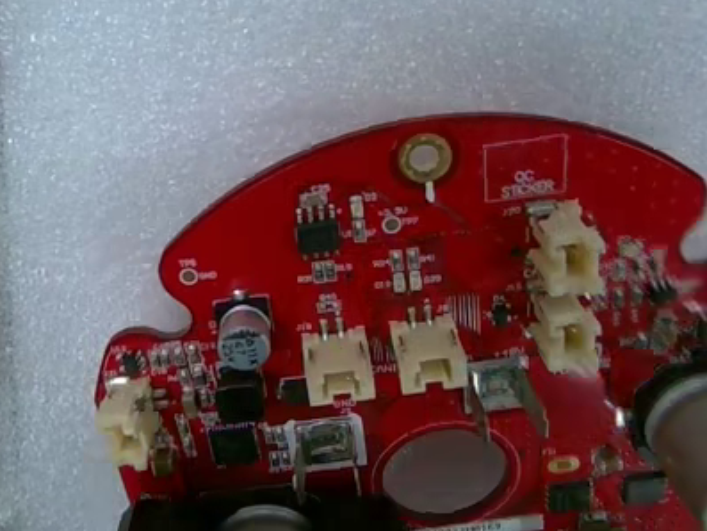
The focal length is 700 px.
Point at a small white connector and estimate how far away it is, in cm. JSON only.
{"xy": [438, 351], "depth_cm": 9.3}
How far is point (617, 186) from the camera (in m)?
0.09
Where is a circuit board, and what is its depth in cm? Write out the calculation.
Location: (513, 303)
Edges: (108, 352), (637, 385)
Apparent size = √((637 − 108)² + (385 − 352)²) = 530 px
Actual size ≈ 7.5 cm
Distance = focal length × actual size ÷ apparent size = 700 × 7.5 ÷ 530 = 9.9 cm
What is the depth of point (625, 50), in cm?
9.2
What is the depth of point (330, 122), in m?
0.10
